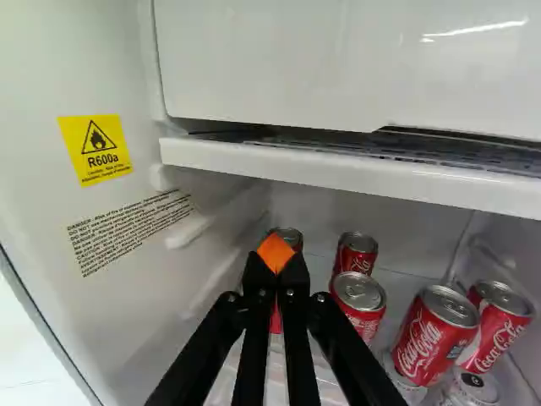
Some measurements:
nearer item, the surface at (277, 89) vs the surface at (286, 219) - the surface at (277, 89)
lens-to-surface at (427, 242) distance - 38.1cm
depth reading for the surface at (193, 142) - 12.1cm
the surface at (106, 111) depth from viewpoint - 10.3cm
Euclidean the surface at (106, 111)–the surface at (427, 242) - 47.8cm
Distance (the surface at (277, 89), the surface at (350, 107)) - 3.9cm
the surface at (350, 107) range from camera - 10.1cm
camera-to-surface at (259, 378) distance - 8.3cm
